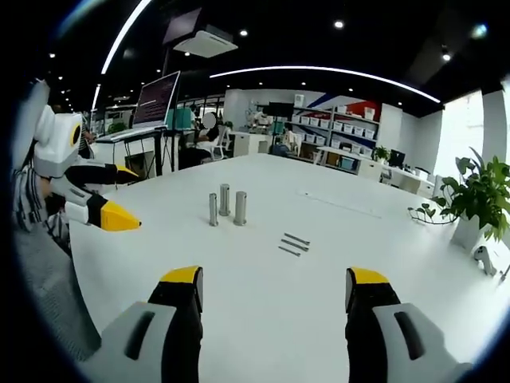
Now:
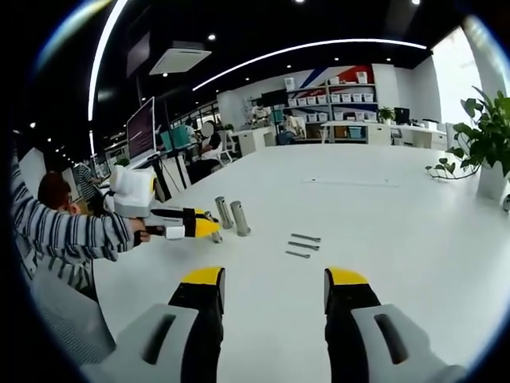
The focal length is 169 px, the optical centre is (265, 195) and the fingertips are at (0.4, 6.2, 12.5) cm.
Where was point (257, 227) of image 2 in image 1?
[254, 220]
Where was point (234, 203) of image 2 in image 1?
[240, 193]
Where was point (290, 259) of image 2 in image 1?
[282, 255]
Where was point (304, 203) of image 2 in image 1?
[297, 210]
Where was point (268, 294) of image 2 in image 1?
[261, 280]
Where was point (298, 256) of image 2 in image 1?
[290, 253]
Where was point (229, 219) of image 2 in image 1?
[227, 207]
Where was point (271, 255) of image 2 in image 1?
[264, 248]
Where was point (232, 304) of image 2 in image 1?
[225, 283]
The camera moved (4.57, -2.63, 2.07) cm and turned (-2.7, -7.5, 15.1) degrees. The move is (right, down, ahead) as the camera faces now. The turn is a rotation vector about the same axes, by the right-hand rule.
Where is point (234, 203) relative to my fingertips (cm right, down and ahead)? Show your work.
Match in image 1: (240, 193)
Lens distortion: small
Without the rotation = (240, 193) rotated by (2.7, 7.5, -15.1) degrees = (261, 189)
Disparity in x = 261 - 234 = 27 px
Pixels from centre = 261 - 265 = -4 px
Depth = (focal length × move right - pixels from centre × move ahead) / disparity = (169 × 4.57 - (-4) × 2.07) / 27 = (772.33 - (-8.28)) / 27 = 780.61 / 27 = 28.9 cm
Right of the camera = (x - centre x) × depth / focal length = (234 - 265) × 28.9 / 169 = -5.3 cm
Down from the camera = (y - centre y) × depth / focal length = (203 - 195) × 28.9 / 169 = 1.4 cm
From the fingertips = (right, down, depth) - fingertips = (-5.3, 1.4, 28.9) - (0.4, 6.2, 12.5) = (-5.7, -4.8, 16.4) cm
Between the fingers? no
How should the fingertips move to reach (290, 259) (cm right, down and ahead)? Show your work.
Match in image 1: (282, 255)
Lens distortion: small
Without the rotation = (282, 255) rotated by (2.7, 7.5, -15.1) degrees = (318, 238)
Disparity in x = 318 - 290 = 28 px
Pixels from centre = 318 - 265 = 53 px
Depth = (focal length × move right - pixels from centre × move ahead) / disparity = (169 × 4.57 - 53 × 2.07) / 28 = (772.33 - 109.71) / 28 = 662.62 / 28 = 23.7 cm
Right of the camera ≈ 3.7 cm
Down from the camera ≈ 9.6 cm
From the fingertips = (right, down, depth) - fingertips = (3.7, 9.6, 23.7) - (0.4, 6.2, 12.5) = (3.3, 3.4, 11.2) cm
Between the fingers? no
